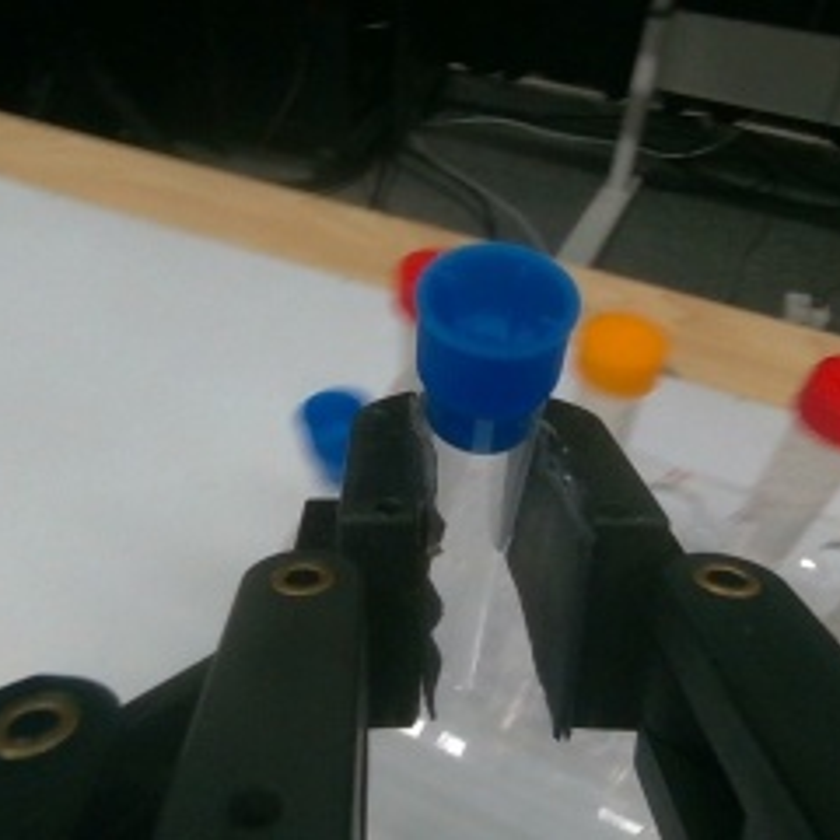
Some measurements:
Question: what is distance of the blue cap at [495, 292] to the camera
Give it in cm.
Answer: Maybe 6.4 cm.

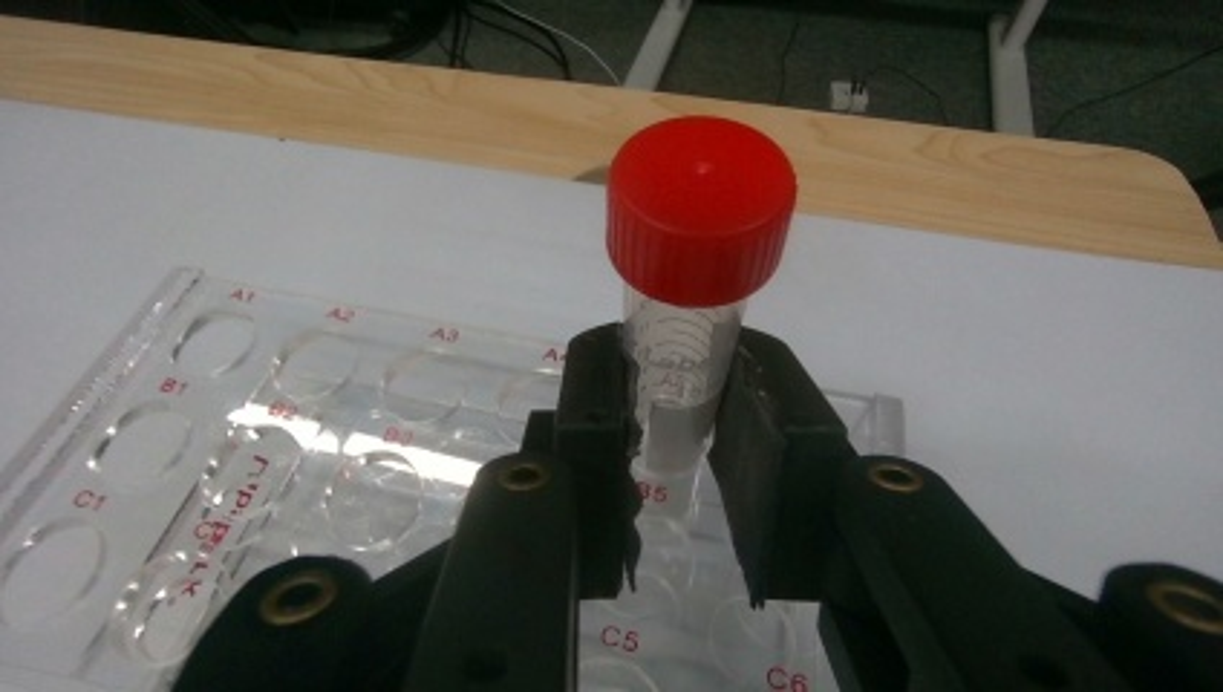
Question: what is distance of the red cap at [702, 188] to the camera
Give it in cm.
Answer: Maybe 5.5 cm.

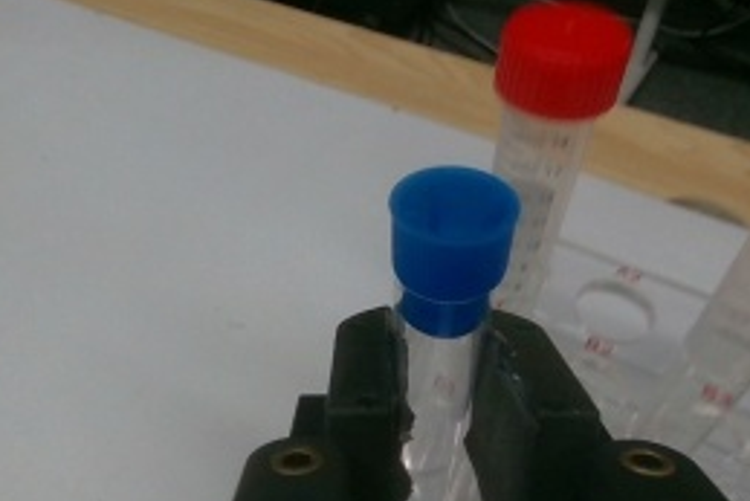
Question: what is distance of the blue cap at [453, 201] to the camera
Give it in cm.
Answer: Maybe 6.7 cm.

